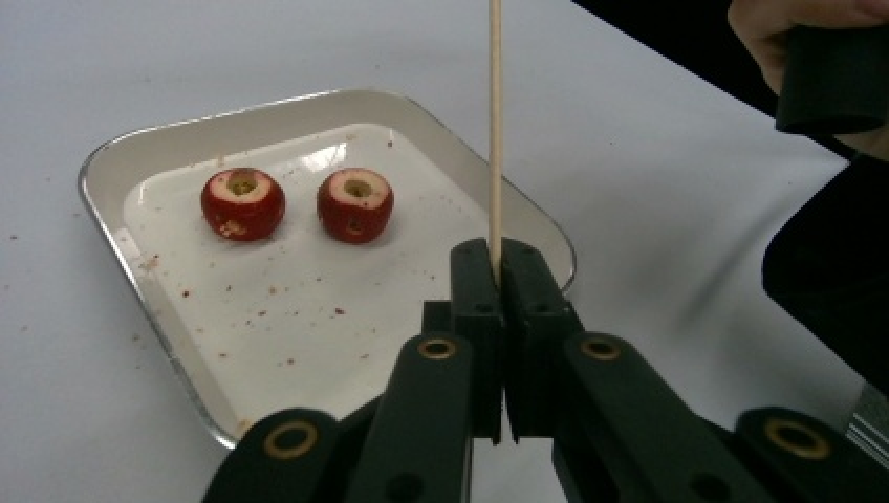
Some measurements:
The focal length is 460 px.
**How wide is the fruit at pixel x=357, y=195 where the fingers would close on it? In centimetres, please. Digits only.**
2.9

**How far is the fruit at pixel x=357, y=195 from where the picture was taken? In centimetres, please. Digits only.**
19.1

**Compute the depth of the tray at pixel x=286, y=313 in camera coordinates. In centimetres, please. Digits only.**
15.9

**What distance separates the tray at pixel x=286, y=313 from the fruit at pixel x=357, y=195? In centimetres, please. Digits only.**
5.8

